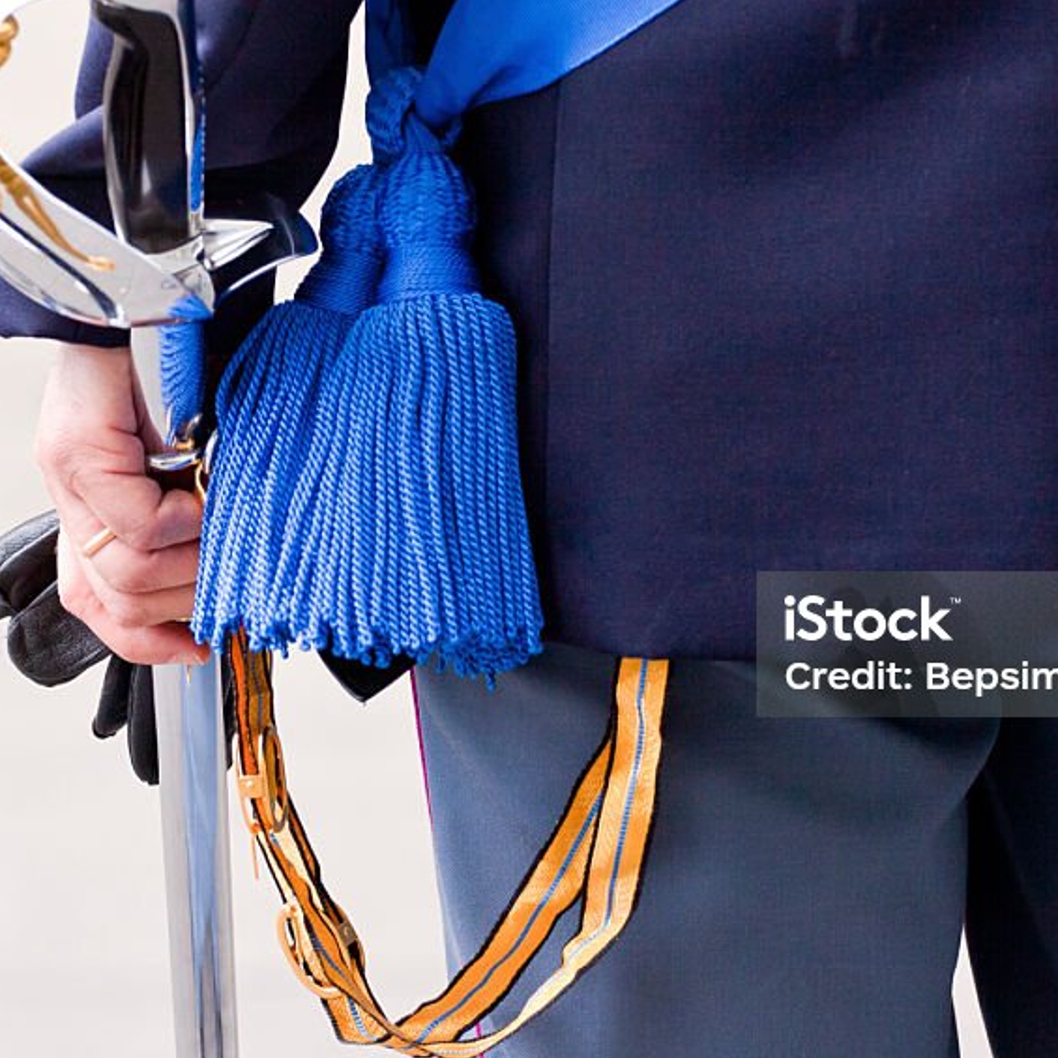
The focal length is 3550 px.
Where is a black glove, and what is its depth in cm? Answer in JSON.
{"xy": [79, 645], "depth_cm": 135.7}
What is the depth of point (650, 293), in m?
1.143
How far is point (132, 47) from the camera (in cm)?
107.6
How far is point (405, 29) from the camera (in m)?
1.233
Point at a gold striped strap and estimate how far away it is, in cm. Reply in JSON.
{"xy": [534, 907], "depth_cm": 120.1}
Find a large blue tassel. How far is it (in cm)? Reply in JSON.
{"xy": [379, 435], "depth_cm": 117.0}
